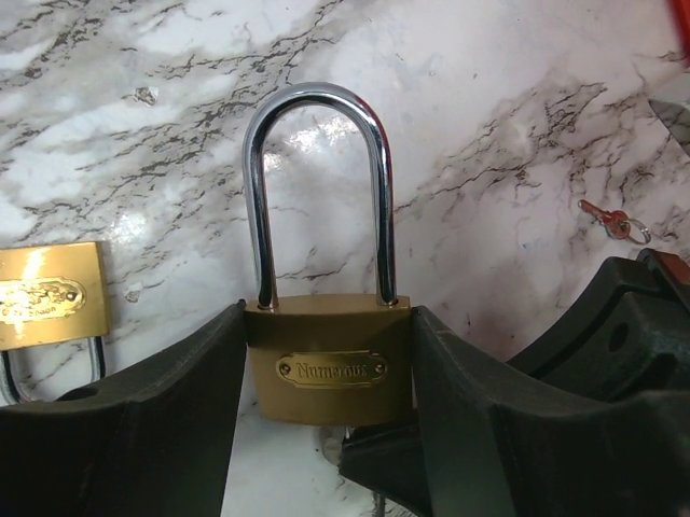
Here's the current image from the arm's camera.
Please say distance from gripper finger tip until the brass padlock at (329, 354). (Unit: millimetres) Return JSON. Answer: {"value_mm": 17}
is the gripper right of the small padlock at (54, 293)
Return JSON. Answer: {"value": true}
